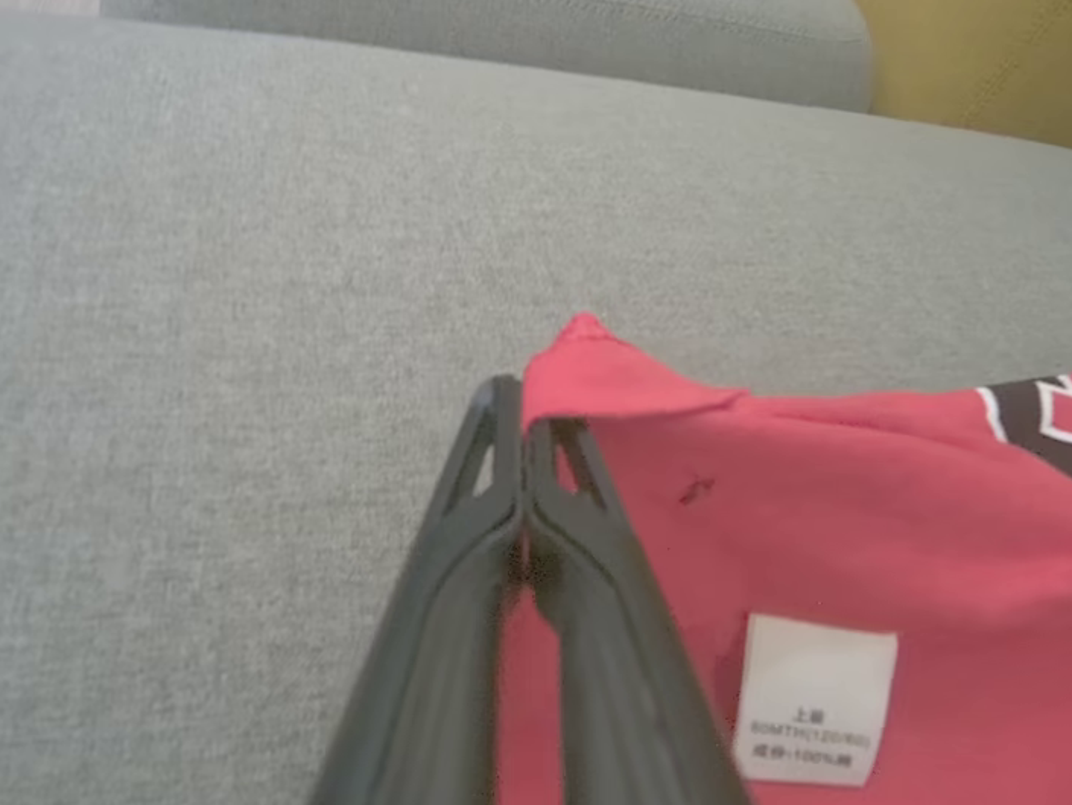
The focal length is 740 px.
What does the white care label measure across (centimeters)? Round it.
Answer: 3 cm.
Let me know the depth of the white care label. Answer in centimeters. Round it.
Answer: 13 cm.
